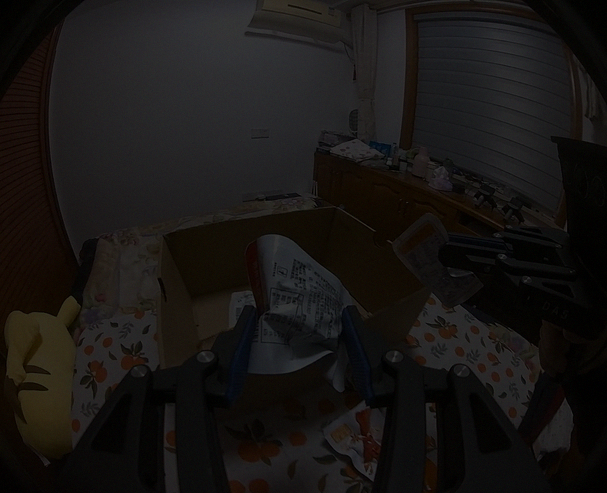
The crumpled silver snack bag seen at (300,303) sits 10.1 cm from the camera.
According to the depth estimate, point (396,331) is 27.3 cm from the camera.
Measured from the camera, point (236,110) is 166.3 cm away.
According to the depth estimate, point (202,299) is 36.3 cm from the camera.
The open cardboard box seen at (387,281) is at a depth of 33.2 cm.
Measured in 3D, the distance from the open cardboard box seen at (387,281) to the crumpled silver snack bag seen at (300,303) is 26.5 cm.
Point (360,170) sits 176.8 cm from the camera.
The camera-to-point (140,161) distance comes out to 146.1 cm.
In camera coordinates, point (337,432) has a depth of 18.9 cm.
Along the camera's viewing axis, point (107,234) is 93.3 cm out.
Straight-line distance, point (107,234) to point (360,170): 182.4 cm.
